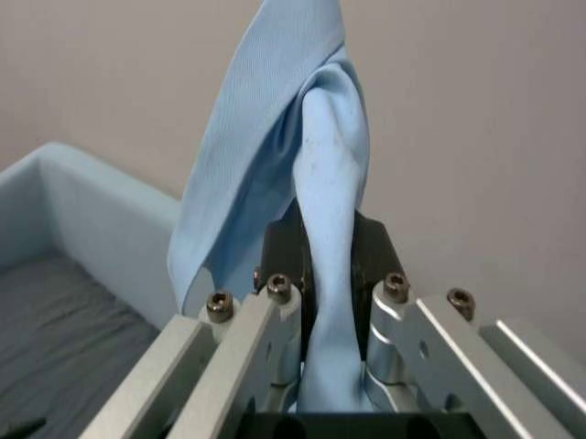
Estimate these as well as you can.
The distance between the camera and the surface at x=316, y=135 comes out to 12.5 centimetres.
